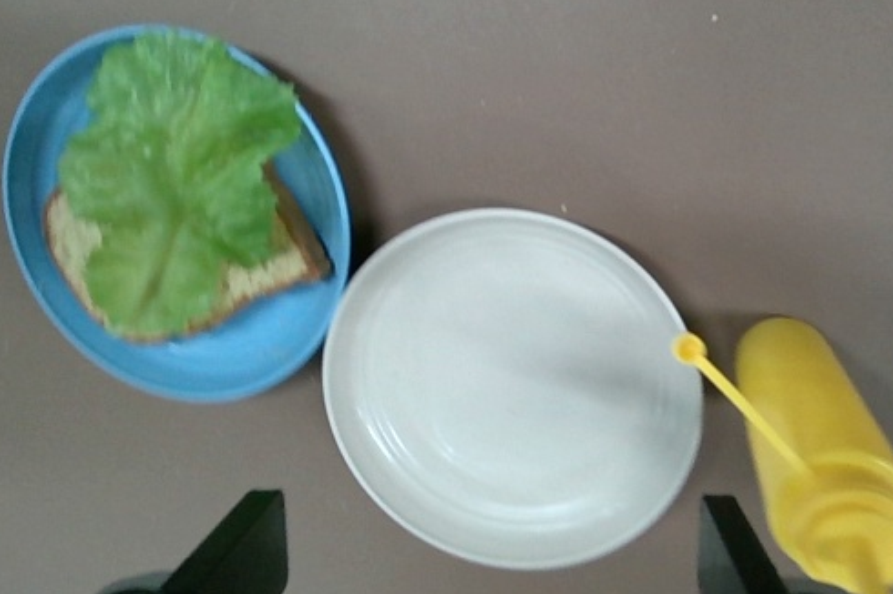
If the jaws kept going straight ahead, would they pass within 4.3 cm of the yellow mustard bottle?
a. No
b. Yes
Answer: a. No
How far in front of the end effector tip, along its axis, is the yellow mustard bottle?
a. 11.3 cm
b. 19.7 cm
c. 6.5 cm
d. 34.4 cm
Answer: c. 6.5 cm
